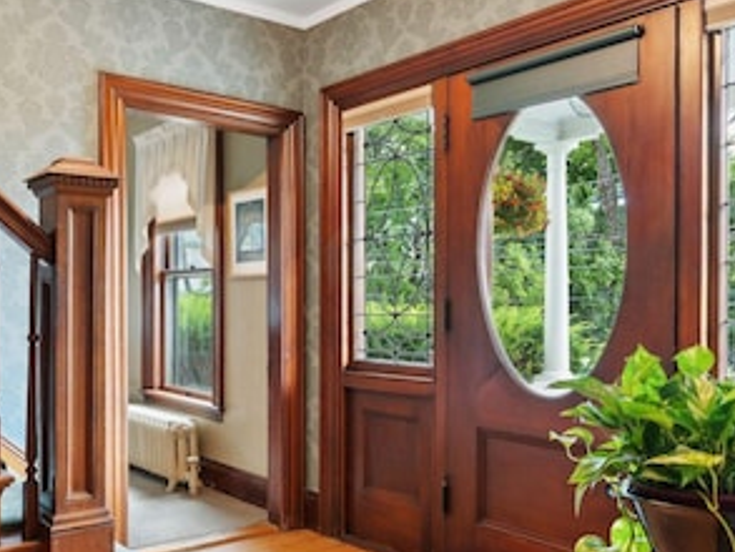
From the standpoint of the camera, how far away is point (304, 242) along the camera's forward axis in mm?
3725

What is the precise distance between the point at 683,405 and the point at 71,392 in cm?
136

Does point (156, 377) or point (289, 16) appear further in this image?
point (156, 377)

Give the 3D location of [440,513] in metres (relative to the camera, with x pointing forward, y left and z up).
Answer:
(3.15, -0.28, -1.02)

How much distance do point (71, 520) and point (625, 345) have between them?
1.92m

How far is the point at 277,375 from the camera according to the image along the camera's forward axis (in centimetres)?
369

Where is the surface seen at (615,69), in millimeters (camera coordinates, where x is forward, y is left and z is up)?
(2726, -820, 710)

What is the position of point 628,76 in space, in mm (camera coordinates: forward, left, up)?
(2693, -850, 674)

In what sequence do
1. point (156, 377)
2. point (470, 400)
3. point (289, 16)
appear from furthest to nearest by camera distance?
point (156, 377), point (289, 16), point (470, 400)

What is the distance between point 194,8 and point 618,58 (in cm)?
186

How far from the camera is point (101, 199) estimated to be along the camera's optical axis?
1813 millimetres

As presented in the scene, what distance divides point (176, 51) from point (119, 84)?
1.22 ft

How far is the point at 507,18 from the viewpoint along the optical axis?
3.01 m

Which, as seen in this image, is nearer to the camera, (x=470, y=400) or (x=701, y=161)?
(x=701, y=161)

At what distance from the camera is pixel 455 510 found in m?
3.12

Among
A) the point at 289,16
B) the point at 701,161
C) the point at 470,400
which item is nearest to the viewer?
the point at 701,161

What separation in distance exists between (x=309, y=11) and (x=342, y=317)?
1.57 m

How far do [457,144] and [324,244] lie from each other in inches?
33.3

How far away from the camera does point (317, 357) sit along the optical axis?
3679 mm

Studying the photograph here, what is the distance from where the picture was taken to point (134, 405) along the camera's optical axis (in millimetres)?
4983

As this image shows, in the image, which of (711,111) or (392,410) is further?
(392,410)

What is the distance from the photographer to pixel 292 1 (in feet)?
11.7

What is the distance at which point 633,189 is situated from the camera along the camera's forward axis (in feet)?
8.79
